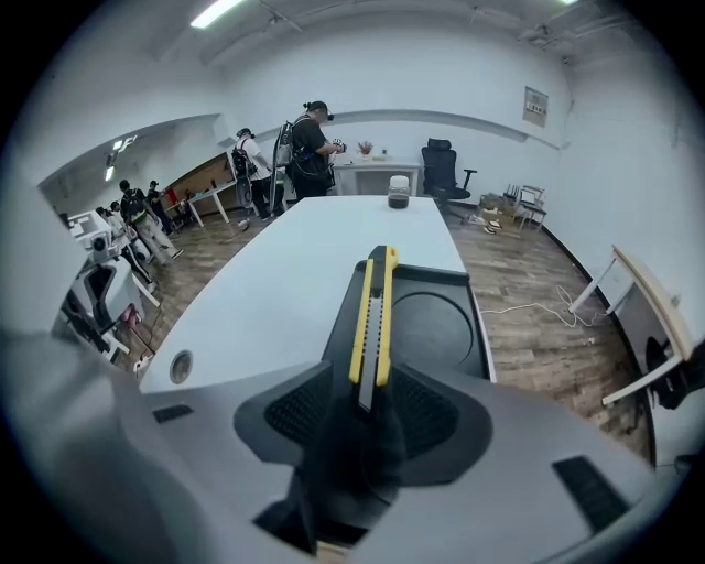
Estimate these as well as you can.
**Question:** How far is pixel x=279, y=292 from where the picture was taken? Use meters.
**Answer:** 0.307

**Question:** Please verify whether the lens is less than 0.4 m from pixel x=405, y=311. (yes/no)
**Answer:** Yes

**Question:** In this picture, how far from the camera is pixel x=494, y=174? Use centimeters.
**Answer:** 193.5

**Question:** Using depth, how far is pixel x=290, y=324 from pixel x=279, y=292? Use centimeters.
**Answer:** 8.5

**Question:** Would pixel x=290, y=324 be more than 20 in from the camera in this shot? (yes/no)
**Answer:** No

